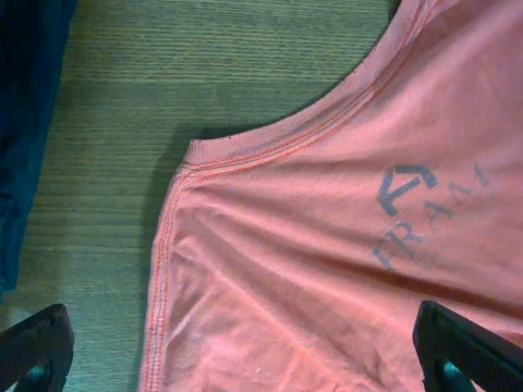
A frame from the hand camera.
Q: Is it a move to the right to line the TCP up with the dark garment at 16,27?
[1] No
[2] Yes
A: 1
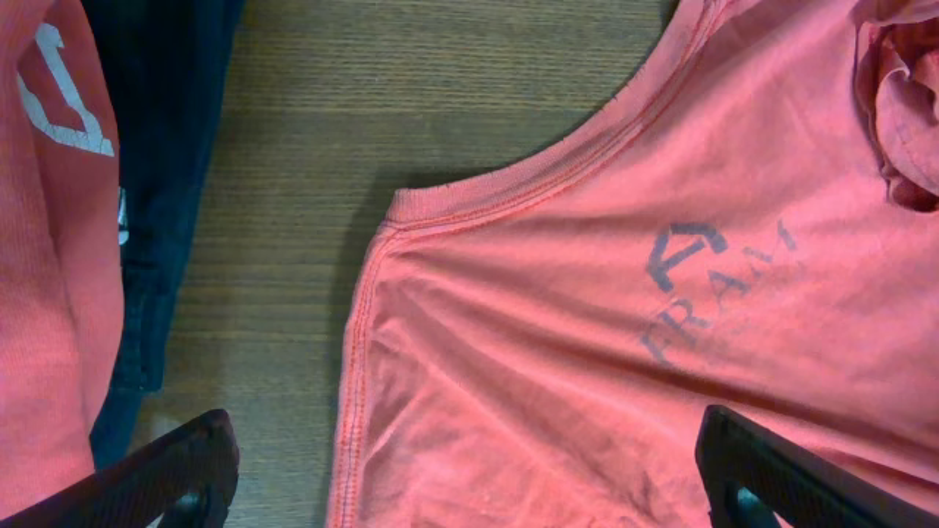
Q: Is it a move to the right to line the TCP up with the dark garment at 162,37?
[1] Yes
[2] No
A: 2
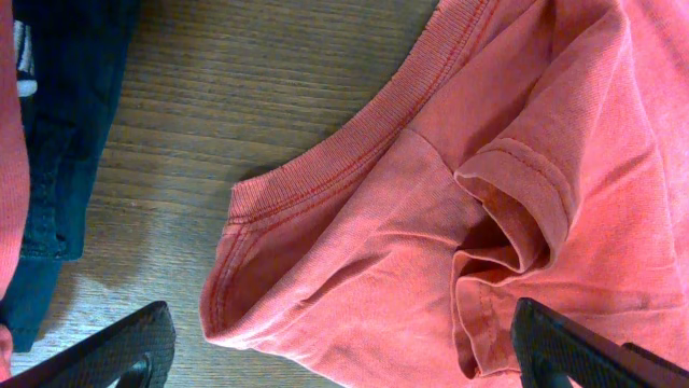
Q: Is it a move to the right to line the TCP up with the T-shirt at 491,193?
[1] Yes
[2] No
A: 1
